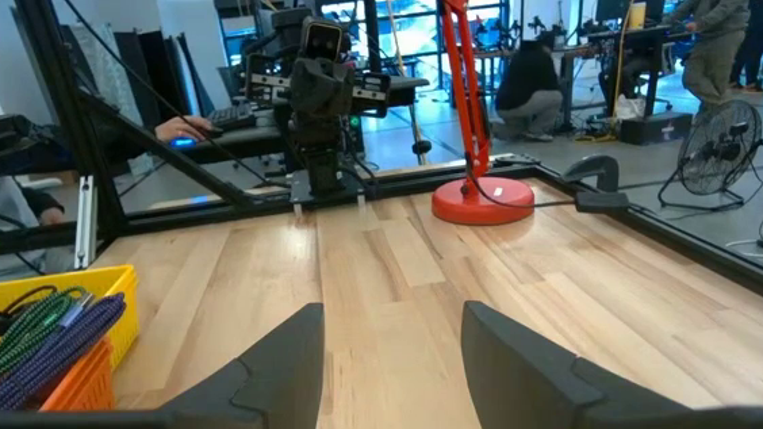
Prompt: the move, not forward, that aims the claw at the orange basket located at (83,393)? Tell me briefly.
Response: That's 7.5 inches to the left and 5.4 inches down.

